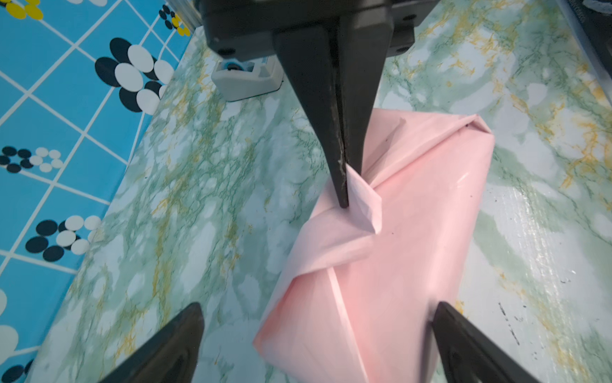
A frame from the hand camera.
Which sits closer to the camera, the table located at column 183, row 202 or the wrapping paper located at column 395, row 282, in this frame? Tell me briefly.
Closer: the wrapping paper
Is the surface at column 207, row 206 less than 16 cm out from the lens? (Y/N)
N
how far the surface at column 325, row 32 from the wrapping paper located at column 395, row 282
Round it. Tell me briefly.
Roughly 10 cm.
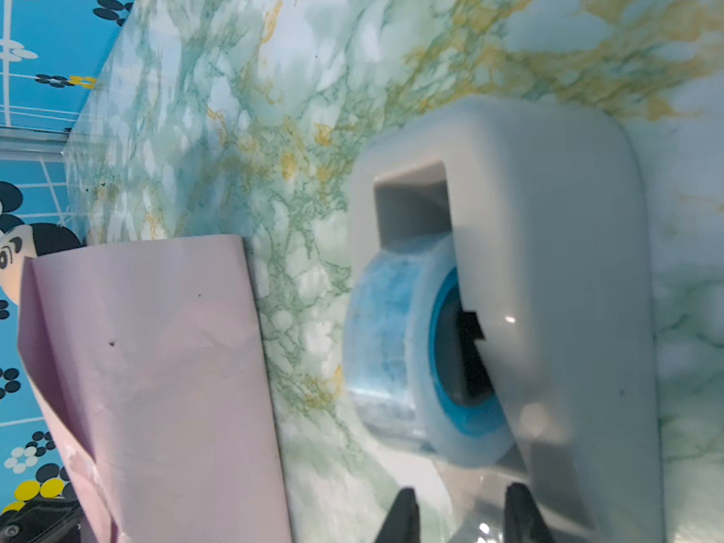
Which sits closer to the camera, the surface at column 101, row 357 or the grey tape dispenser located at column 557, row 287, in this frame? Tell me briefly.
Closer: the grey tape dispenser located at column 557, row 287
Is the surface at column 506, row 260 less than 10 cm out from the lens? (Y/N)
Y
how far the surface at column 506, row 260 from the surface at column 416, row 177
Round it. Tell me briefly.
Roughly 3 cm.
